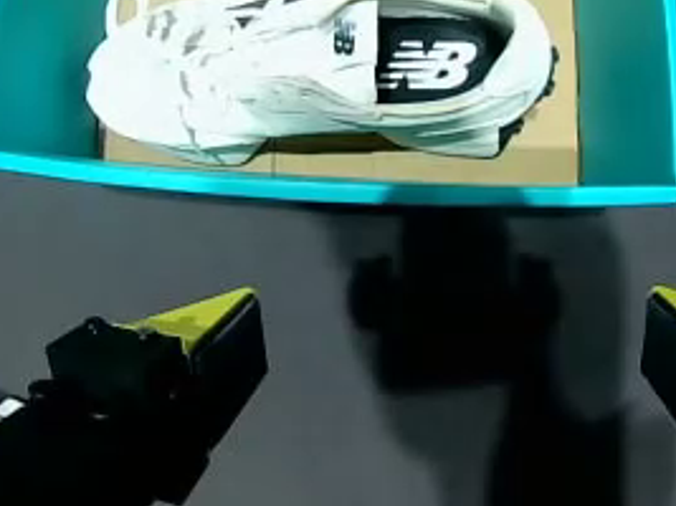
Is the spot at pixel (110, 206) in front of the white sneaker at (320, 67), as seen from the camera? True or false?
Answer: false
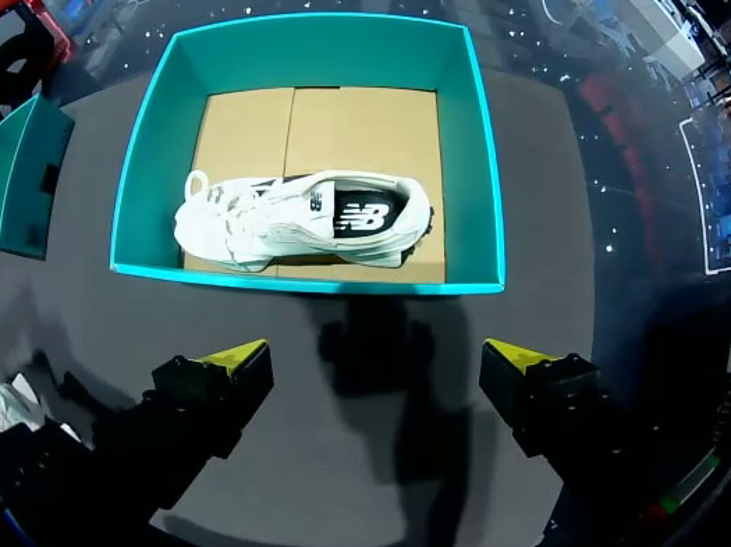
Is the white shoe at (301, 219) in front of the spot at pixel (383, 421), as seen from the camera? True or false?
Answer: true
